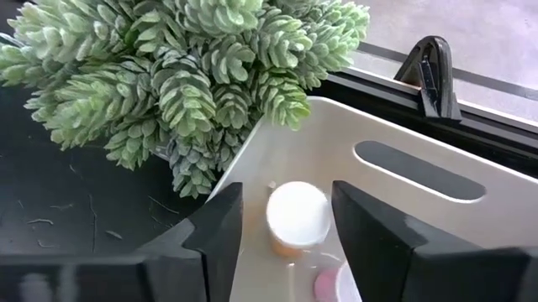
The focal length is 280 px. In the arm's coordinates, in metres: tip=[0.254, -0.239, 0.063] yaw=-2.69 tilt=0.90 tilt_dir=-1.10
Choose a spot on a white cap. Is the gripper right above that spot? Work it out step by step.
White cap: pixel (298, 215)
Where the gripper would land: (294, 195)
Gap right in the image ≈ 0.001 m
Gap up in the image ≈ -0.009 m
Image right, in the arm's axes = (cos(yaw), sin(yaw)) = (cos(-2.69), sin(-2.69)) = (-0.900, -0.436)
Image up, in the arm's axes = (-sin(yaw), cos(yaw)) = (0.436, -0.900)
Move = gap right × image right + gap up × image up = 0.001 × (-0.900, -0.436) + (-0.009) × (0.436, -0.900) = (-0.005, 0.008) m
Goal = tip + move = (0.254, -0.239) + (-0.005, 0.008) = (0.249, -0.231) m
Length of the move = √((-0.005)² + 0.008²) = 0.009 m
Lined up (within 0.02 m)? 0.009 < 0.02, so yes
